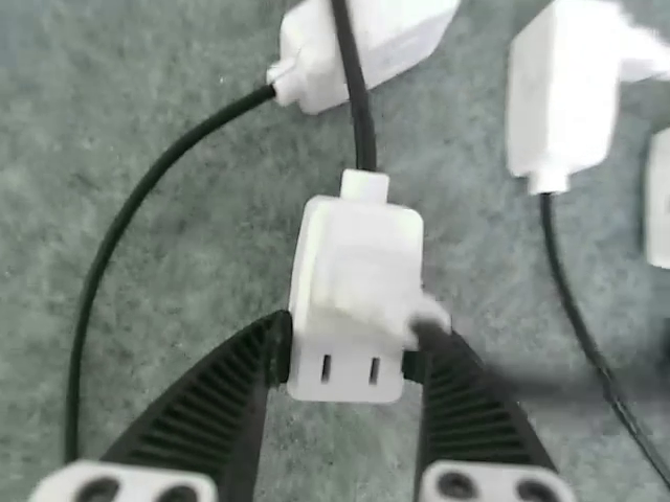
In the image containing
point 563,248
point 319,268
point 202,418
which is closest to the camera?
point 202,418

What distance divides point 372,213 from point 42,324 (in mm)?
96

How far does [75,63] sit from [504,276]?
14.7 cm

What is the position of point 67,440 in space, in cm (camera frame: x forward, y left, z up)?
(13.0, 7.1, -5.3)

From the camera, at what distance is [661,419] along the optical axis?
0.159 m

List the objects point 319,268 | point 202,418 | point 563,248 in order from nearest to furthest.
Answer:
point 202,418
point 319,268
point 563,248

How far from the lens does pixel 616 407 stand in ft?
0.515

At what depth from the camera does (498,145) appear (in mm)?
158

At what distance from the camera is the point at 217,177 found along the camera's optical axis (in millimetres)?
142

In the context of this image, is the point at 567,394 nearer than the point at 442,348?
No

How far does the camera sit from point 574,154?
0.443ft

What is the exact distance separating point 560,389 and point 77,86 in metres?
0.177

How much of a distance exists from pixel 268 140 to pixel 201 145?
2.0 centimetres

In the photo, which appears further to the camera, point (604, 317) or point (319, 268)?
point (604, 317)

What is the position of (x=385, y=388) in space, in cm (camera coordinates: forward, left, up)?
(11.4, -1.3, -3.4)

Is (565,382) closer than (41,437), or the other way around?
(41,437)

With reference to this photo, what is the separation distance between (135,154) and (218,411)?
0.083 metres

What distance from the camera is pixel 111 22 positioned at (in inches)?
5.51

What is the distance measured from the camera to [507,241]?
159 millimetres

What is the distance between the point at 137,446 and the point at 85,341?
64 millimetres

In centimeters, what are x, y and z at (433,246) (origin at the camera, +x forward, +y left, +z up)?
(15.4, -3.4, 0.0)

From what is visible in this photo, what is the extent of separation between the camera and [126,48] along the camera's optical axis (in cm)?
14.0

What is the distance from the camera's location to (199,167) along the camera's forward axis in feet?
0.463
